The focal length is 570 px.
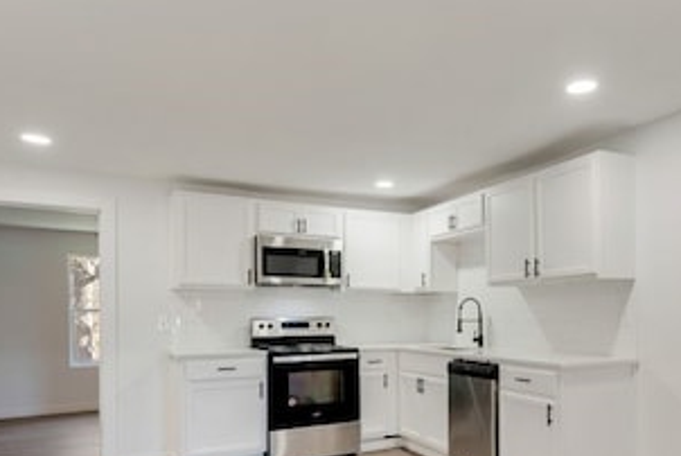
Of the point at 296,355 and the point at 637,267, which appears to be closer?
the point at 637,267

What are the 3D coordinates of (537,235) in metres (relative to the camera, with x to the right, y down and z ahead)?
(1.34, 0.06, 3.74)

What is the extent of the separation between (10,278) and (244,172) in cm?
464

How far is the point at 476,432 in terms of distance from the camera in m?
3.76

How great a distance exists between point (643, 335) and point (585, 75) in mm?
1597

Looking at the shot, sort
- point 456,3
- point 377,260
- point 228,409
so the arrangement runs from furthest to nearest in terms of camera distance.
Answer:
point 377,260 > point 228,409 > point 456,3

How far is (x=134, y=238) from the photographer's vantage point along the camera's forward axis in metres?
5.13

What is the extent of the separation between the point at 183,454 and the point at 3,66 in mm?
2730

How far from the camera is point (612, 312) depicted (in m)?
3.47

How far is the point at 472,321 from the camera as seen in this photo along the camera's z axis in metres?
5.07

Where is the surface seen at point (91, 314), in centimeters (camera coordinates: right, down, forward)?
(-317, 124, 832)

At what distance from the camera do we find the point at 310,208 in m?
5.25

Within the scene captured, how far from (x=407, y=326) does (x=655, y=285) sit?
116 inches

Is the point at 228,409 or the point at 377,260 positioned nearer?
the point at 228,409

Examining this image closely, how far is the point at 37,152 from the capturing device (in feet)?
15.0

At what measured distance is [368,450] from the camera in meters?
4.85

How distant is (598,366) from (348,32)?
2.23 metres

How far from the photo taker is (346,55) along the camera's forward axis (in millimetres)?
2712

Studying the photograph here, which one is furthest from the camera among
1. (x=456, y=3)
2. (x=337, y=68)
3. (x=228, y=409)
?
(x=228, y=409)

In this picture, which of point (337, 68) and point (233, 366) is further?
point (233, 366)

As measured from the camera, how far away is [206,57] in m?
2.84

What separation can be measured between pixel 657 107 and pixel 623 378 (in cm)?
160

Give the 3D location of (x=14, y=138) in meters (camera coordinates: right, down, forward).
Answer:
(-1.98, -0.50, 4.27)
